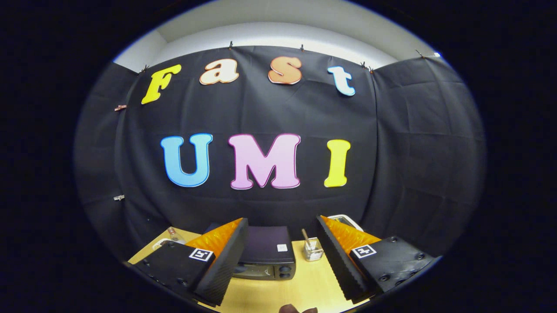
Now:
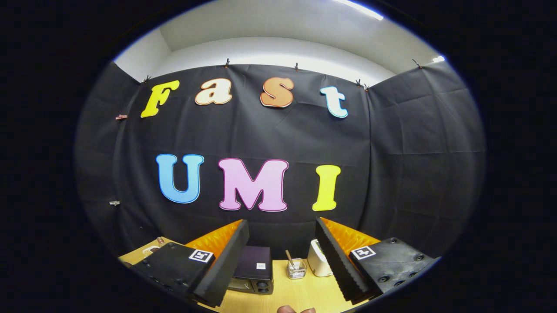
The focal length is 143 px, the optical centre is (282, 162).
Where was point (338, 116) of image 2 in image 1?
[346, 94]
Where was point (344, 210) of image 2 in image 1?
[354, 186]
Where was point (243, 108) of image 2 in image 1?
[252, 85]
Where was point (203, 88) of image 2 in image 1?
[207, 68]
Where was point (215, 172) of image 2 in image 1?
[225, 150]
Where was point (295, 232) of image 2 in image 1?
[309, 209]
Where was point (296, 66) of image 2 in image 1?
[301, 47]
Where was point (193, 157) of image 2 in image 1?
[201, 136]
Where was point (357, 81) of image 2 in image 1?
[362, 64]
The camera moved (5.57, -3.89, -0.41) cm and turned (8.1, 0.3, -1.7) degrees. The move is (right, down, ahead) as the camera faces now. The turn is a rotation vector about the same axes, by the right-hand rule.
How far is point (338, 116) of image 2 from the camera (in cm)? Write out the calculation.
Match in image 1: (346, 94)
Lens distortion: too large to triangulate
Depth ≈ 76.8 cm
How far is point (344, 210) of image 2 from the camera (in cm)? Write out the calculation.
Match in image 1: (354, 186)
Lens distortion: too large to triangulate
Depth ≈ 74.0 cm
